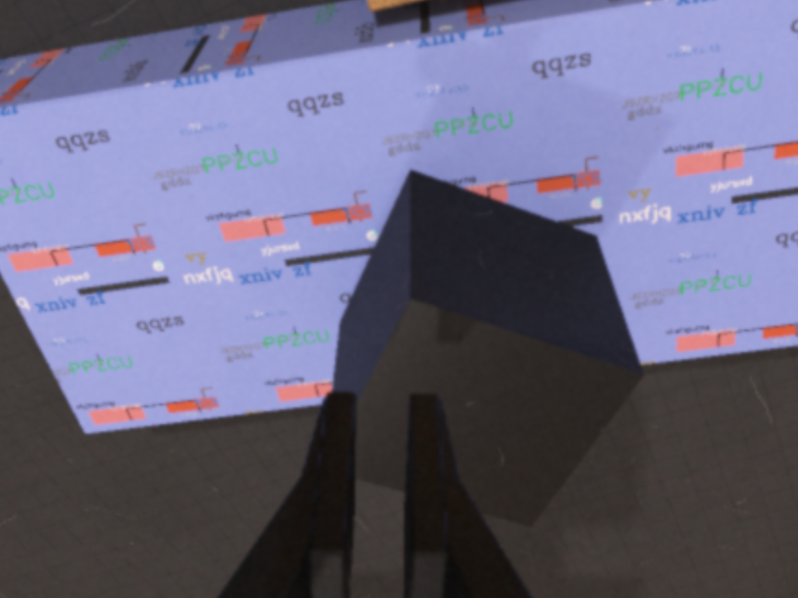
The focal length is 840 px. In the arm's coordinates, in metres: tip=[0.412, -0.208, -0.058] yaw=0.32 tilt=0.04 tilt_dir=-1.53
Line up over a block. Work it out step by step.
Block: pixel (484, 345)
Going straight down, the gripper lands at: (385, 353)
Offset right in the picture ≈ 0.019 m
Offset up in the picture ≈ 0.003 m
Picture right, in the arm's axes = (cos(yaw), sin(yaw)) = (cos(0.32), sin(0.32)) = (0.949, 0.315)
Picture up, in the arm's axes = (-sin(yaw), cos(yaw)) = (-0.315, 0.949)
Move = offset right × picture right + offset up × picture up = 0.019 × (0.949, 0.315) + 0.003 × (-0.315, 0.949) = (0.017, 0.009) m
Goal = tip + move = (0.412, -0.208) + (0.017, 0.009) = (0.429, -0.199) m
Distance to move = √(0.017² + 0.009²) = 0.019 m
Lined up before the move (within 0.02 m)? 0.019 < 0.02, so yes
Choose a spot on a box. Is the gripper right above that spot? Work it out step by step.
Box: pixel (548, 95)
Going straight down, the gripper lands at: (385, 353)
Offset right in the picture ≈ 0.034 m
Offset up in the picture ≈ 0.033 m
Picture right, in the arm's axes = (cos(yaw), sin(yaw)) = (cos(0.32), sin(0.32)) = (0.949, 0.315)
Picture up, in the arm's axes = (-sin(yaw), cos(yaw)) = (-0.315, 0.949)
Move = offset right × picture right + offset up × picture up = 0.034 × (0.949, 0.315) + 0.033 × (-0.315, 0.949) = (0.022, 0.042) m
Goal = tip + move = (0.412, -0.208) + (0.022, 0.042) = (0.434, -0.166) m
Distance to move = √(0.022² + 0.042²) = 0.047 m
Lined up (within 0.02 m)? 0.047 ≥ 0.02, so no
